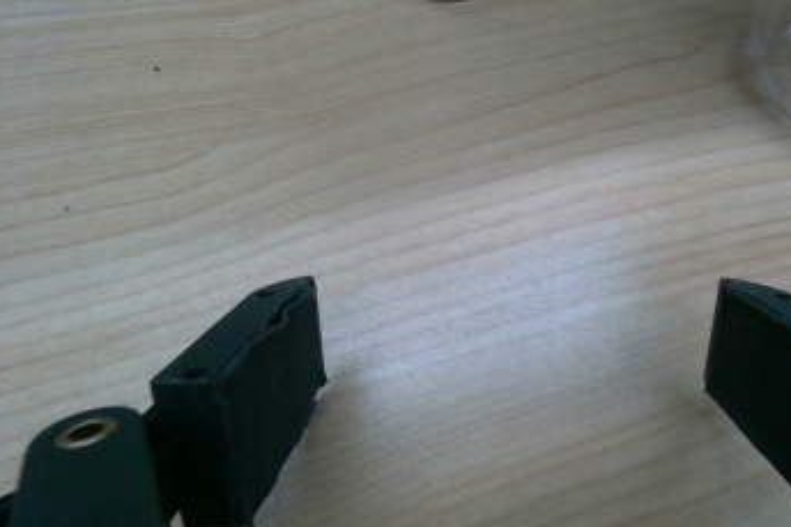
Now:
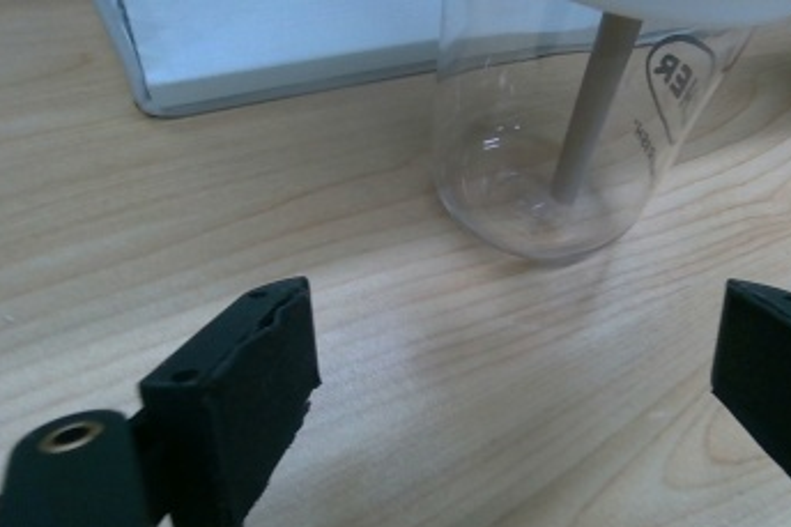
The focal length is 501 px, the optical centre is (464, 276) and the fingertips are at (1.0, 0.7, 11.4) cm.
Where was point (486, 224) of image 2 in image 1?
out of view
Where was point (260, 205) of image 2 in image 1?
[556, 85]
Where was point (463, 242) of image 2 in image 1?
[778, 132]
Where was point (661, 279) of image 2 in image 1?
out of view
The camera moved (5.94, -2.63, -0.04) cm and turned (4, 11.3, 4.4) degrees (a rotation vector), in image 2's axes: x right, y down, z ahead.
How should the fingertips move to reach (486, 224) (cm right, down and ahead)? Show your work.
Same point in image 1: out of view, so can't triangulate
Depth ~ 16.2 cm
Right of the camera = (x - centre x) * depth / focal length = (486 - 464) * 16.2 / 501 = 0.7 cm
Down from the camera = (y - centre y) * depth / focal length = (224 - 276) * 16.2 / 501 = -1.7 cm
Offset = (right, down, depth) - fingertips = (0.7, -1.7, 16.2) - (1.0, 0.7, 11.4) = (-0.3, -2.4, 4.8) cm
Between the fingers? no
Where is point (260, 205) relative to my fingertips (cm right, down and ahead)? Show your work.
Same point in image 1: (556, 85)
Lens distortion: small
With the camera's turn undone = (556, 85) rotated by (-4, -11.3, -4.4) degrees = (442, 124)
Parallax in x = 442 - 260 = 182 px
Pixels from centre = 442 - 464 = -22 px
Depth = (focal length * move right - pixels from centre * move ahead) / parallax = (501 * 5.94 - (-22) * (-0.04)) / 182 = (2975.94 - 0.88) / 182 = 2975.06 / 182 = 16.3 cm
Right of the camera = (x - centre x) * depth / focal length = (260 - 464) * 16.3 / 501 = -6.6 cm
Down from the camera = (y - centre y) * depth / focal length = (205 - 276) * 16.3 / 501 = -2.3 cm
Offset = (right, down, depth) - fingertips = (-6.6, -2.3, 16.3) - (1.0, 0.7, 11.4) = (-7.6, -3.0, 4.9) cm
Between the fingers? no
